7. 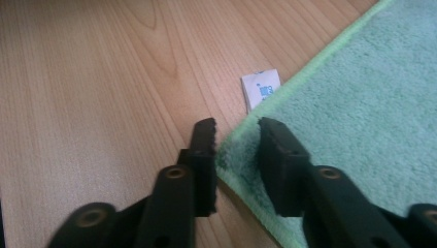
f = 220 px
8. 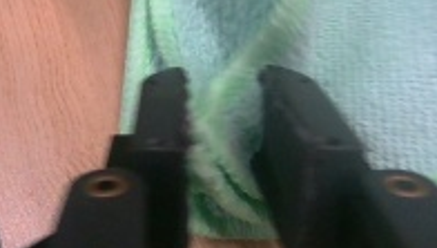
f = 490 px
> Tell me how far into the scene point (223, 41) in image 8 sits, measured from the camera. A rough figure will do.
12 centimetres
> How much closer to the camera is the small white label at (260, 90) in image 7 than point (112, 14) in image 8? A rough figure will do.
2 centimetres
